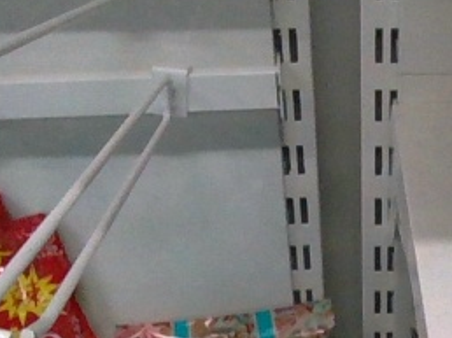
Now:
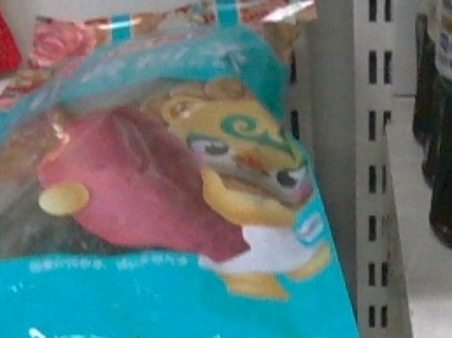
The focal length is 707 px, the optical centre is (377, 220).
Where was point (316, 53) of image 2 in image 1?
[336, 331]
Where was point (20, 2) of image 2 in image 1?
[102, 310]
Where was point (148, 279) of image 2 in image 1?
out of view
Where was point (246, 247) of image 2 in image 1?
out of view
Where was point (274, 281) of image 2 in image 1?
out of view
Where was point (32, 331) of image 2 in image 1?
out of view
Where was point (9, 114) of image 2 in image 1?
out of view
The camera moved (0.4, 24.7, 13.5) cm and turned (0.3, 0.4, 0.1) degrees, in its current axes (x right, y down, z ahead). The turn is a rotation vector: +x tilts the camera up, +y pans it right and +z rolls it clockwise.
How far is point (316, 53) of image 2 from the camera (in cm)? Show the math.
In image 1: (336, 331)
Lens distortion: small
Without the rotation = (336, 331) rotated by (-0.3, -0.4, -0.1) degrees = (331, 335)
Disparity in y = 335 - 53 = 282 px
Pixels from centre = 335 - 220 = 115 px
Depth = (focal length · move down - pixels from centre · move ahead) / disparity = (707 · 24.7 - 115 · 13.5) / 282 = (17462.9 - 1552.5) / 282 = 15910.4 / 282 = 56.4 cm
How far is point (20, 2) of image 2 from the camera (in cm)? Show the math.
In image 1: (102, 310)
Lens distortion: too large to triangulate
Depth by eye ≈ 50.9 cm
